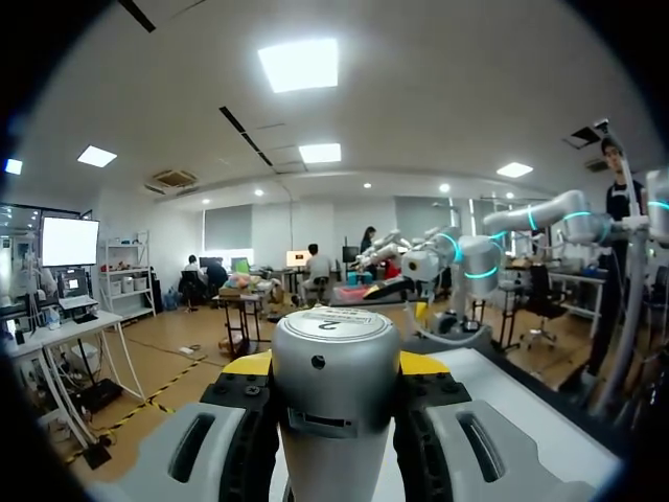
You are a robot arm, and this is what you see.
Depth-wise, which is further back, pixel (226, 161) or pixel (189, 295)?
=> pixel (189, 295)
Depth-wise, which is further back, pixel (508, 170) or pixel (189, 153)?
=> pixel (508, 170)
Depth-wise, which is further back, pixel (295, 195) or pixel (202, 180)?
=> pixel (295, 195)
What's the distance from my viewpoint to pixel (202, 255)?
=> 15.5 feet
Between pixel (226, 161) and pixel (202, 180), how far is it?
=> 3.2 feet
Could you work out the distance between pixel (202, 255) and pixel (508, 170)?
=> 23.4 feet
